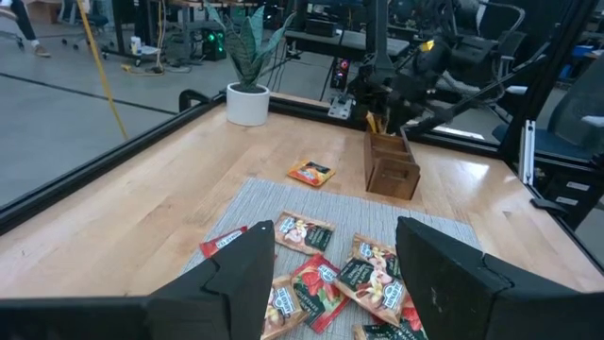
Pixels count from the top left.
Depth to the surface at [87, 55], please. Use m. approximately 4.11 meters
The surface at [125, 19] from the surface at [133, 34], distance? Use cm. approximately 18 centimeters
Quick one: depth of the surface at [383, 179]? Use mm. approximately 498 millimeters
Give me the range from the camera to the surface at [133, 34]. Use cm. approximately 370 centimeters
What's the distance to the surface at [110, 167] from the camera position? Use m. approximately 0.46 meters
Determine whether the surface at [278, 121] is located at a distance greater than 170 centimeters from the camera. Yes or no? no
